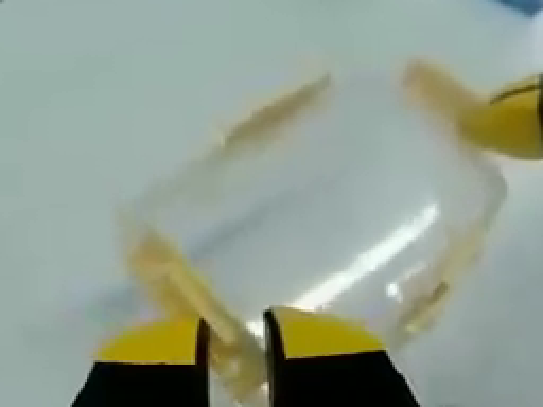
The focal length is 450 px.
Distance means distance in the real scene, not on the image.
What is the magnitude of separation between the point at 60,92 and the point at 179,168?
0.12 meters

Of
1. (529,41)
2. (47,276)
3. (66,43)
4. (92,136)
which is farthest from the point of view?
(529,41)

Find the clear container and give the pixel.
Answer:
(310, 219)

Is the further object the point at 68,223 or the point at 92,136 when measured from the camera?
the point at 92,136

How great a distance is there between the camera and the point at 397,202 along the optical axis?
0.945 feet

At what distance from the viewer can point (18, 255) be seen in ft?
0.71

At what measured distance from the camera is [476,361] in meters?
0.23

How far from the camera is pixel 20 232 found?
226 millimetres

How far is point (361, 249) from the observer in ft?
0.85

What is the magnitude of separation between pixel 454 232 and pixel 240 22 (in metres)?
0.28

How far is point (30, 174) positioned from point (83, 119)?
59 mm

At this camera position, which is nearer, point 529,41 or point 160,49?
point 160,49

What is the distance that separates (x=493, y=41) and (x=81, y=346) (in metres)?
0.55

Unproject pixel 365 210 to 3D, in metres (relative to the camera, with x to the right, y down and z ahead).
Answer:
(0.059, 0.006, 0.277)

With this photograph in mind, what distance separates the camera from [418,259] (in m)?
0.26

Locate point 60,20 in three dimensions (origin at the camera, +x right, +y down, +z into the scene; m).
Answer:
(-0.195, -0.162, 0.355)

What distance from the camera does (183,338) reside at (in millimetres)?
99

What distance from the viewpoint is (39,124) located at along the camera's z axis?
0.28 meters
